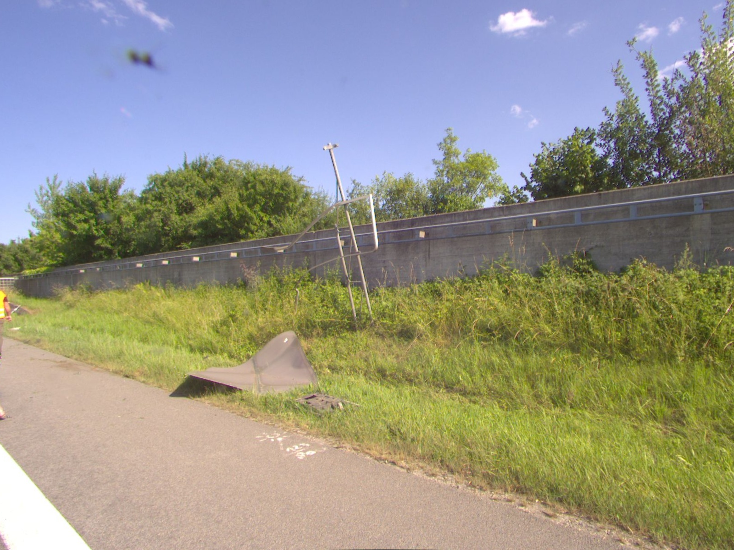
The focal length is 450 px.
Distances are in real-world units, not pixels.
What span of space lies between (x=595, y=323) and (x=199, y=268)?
14.1m

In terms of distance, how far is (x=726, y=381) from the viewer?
499 centimetres

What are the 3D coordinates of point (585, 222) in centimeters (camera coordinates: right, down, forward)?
(377, -87, 764)

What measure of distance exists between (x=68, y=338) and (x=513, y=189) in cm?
1219

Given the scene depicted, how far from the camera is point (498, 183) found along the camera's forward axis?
12890mm

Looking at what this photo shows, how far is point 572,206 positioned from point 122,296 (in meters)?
17.8

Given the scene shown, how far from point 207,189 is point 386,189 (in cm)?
1128

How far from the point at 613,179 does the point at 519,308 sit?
153 inches

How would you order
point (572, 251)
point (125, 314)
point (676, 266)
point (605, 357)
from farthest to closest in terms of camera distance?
point (125, 314)
point (572, 251)
point (676, 266)
point (605, 357)

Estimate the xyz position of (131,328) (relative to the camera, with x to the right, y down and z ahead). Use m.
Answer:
(-7.50, 1.66, 14.64)

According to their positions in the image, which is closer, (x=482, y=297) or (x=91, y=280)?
(x=482, y=297)

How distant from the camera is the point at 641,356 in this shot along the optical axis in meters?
5.78

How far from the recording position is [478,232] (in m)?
9.03

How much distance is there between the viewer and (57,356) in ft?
33.0

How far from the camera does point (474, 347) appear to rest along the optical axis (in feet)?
23.8

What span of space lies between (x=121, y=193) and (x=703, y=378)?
94.3ft

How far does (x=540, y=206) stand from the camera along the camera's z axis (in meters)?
8.14

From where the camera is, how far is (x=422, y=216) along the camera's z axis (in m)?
11.3

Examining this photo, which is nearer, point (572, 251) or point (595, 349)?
point (595, 349)

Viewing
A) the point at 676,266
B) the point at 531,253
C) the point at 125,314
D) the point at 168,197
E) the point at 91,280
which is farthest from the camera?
the point at 91,280

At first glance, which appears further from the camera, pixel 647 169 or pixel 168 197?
pixel 168 197

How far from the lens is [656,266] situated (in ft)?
22.1

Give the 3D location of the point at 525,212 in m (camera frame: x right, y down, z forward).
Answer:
(2.97, -1.13, 8.34)
